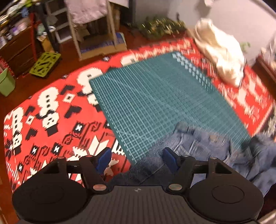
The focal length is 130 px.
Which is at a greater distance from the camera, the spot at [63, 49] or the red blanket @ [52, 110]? spot at [63, 49]
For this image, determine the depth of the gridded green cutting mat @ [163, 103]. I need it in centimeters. 28.6
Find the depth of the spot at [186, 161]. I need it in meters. 0.092
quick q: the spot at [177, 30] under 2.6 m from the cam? Yes.
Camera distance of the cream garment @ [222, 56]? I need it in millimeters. 327
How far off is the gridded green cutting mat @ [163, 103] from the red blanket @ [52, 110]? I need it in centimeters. 27.5
